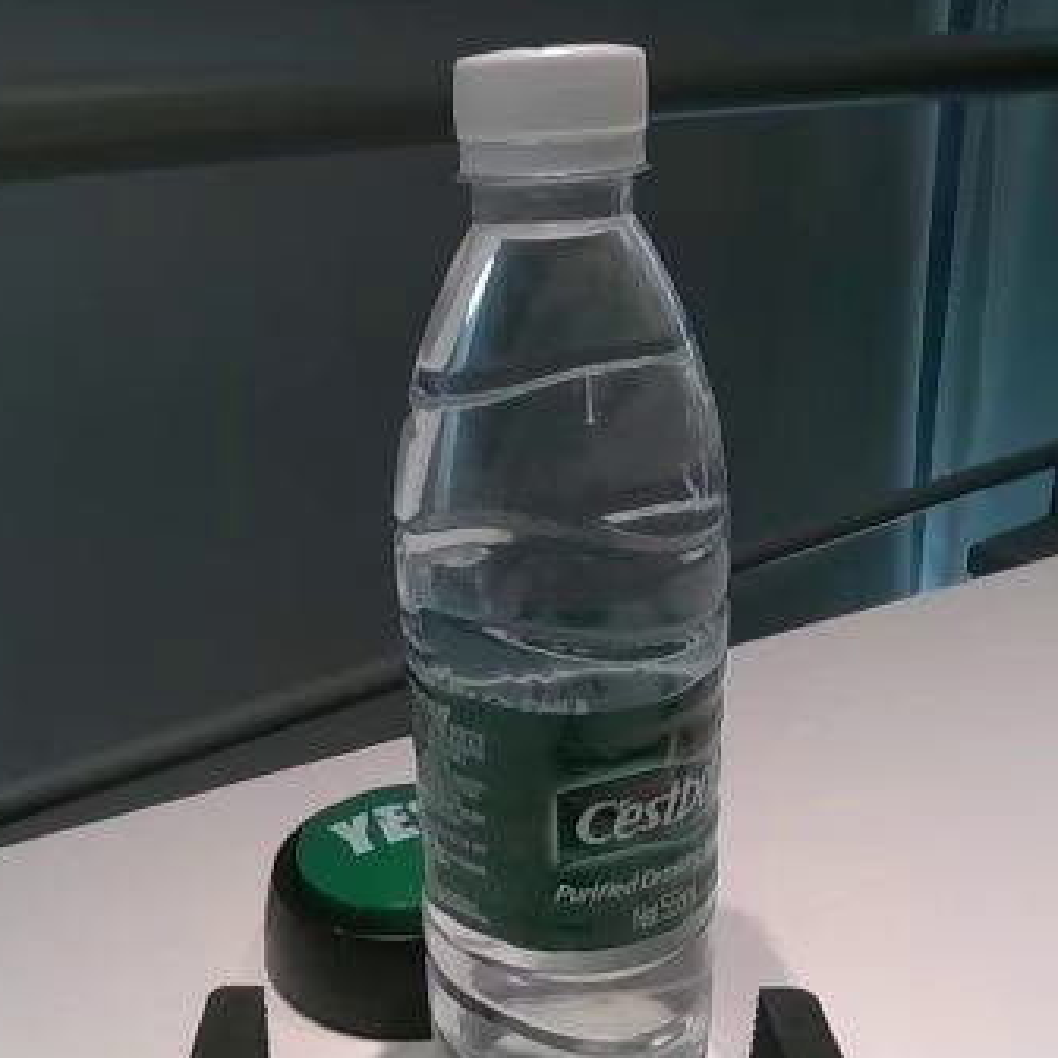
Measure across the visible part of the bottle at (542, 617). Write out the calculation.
True span ≈ 5.9 cm
Edge pixels: (404, 617), (725, 617)
Span in the image = 725 - 404 = 321 px
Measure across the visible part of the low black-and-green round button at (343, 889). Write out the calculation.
True span ≈ 6.5 cm
Edge pixels: (340, 800), (349, 1030)
Span in the image = √((349 - 340)² + (1030 - 800)²) = 230 px
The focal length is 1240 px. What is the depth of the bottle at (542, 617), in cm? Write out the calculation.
Distance from the camera = focal length × true span / span in the image = 1240 × 5.9 / 321 = 22.8 cm
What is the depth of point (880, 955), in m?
0.34
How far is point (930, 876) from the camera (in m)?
0.37
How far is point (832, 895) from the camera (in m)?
0.37
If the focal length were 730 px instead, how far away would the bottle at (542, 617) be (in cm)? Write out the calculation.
Distance from the camera = focal length × true span / span in the image = 730 × 5.9 / 321 = 13.4 cm
